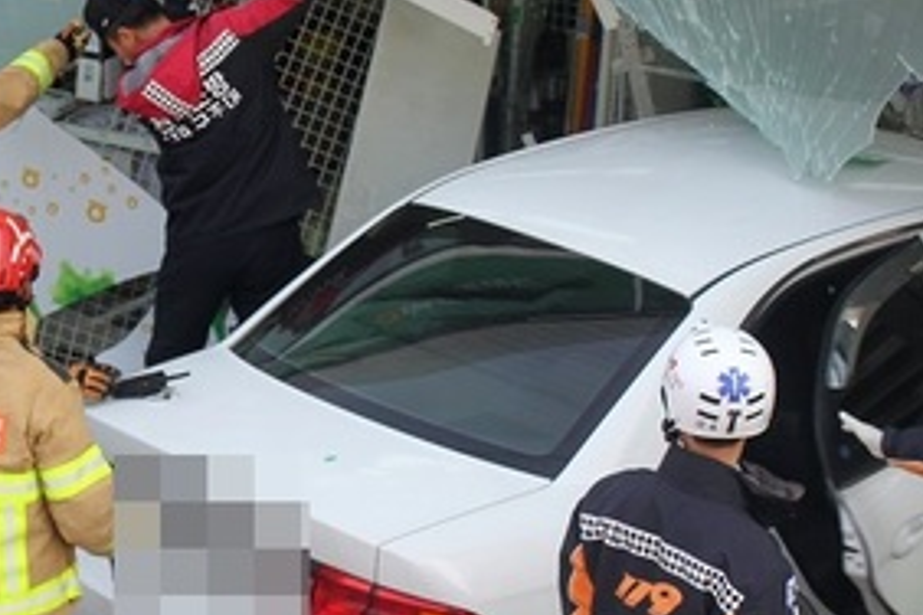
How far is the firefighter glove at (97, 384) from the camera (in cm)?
569.5
